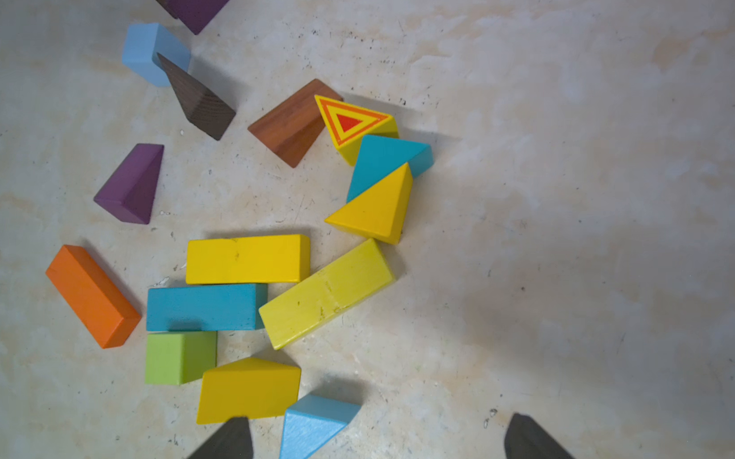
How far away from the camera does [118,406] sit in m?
0.23

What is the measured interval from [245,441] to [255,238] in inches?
5.43

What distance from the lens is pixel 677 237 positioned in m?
0.15

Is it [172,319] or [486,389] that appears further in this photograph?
[172,319]

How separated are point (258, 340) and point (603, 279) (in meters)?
0.22

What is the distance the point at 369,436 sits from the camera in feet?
0.57

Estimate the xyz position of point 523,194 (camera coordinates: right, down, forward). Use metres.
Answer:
(0.093, -0.019, 0.176)

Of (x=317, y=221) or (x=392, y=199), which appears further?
(x=317, y=221)

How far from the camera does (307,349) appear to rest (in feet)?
0.64

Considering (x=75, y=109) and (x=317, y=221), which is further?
(x=75, y=109)

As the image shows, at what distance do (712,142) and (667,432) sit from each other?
0.468 ft

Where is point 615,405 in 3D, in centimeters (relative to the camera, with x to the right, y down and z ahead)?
(13.0, 8.6, 14.4)

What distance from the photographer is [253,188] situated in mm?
232

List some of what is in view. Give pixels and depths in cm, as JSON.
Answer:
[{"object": "reddish-brown wedge", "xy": [289, 124], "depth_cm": 21.1}, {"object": "teal bar", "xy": [203, 307], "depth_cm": 20.9}, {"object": "green cube", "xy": [180, 358], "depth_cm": 19.0}, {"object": "painted yellow triangle", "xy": [353, 122], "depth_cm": 18.6}, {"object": "blue triangle", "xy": [310, 432], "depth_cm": 15.9}]

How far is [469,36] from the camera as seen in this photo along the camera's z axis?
203 millimetres

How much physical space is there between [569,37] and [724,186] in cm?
11.3

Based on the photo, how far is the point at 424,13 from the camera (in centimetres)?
21.6

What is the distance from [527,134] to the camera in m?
0.18
